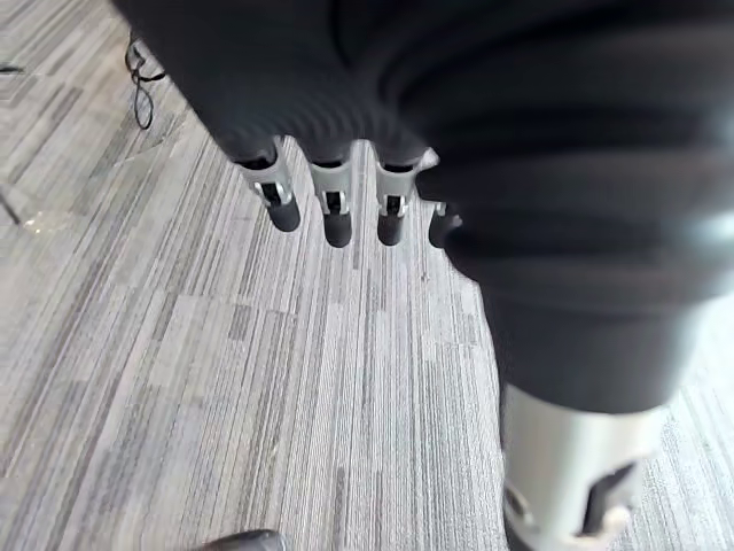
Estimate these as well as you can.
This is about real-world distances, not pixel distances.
Euclidean the point at 574,470–the point at 126,317	25.4 inches
nearer of the point at 203,75 and the point at 574,470	the point at 203,75
far object the point at 126,317 vs the point at 14,502	the point at 126,317
